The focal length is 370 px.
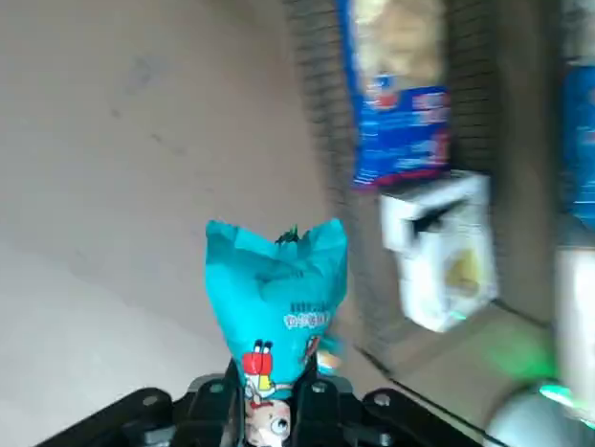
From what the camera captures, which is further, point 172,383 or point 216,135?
point 172,383

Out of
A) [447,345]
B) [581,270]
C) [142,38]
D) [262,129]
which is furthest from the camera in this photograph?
[447,345]

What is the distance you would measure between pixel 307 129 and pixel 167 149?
13.1 centimetres

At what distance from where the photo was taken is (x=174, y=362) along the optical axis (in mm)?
363

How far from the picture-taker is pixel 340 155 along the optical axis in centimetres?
37.6

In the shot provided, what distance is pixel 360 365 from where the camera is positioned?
45.0 cm

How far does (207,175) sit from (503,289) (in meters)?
0.43

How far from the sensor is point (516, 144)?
46.0cm

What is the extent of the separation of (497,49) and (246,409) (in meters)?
0.47

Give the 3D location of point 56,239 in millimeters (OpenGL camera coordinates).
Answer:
(-198, -13, -303)

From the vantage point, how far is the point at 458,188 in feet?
1.25

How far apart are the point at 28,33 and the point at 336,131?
258 millimetres

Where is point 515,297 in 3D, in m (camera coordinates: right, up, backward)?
(0.313, -0.106, -0.528)

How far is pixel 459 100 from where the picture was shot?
1.349 ft

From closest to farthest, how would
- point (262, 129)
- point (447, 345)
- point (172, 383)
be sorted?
point (262, 129) < point (172, 383) < point (447, 345)

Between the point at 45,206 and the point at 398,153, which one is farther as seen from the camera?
the point at 398,153

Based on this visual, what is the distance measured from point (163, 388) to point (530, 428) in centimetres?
53.2

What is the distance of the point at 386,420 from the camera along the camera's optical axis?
94mm

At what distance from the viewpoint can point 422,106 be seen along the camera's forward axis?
0.34 m

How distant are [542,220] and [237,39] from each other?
0.47 m

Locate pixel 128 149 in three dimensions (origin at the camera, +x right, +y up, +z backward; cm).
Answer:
(-14.1, 6.1, -30.8)

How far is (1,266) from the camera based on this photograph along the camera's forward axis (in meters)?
0.29
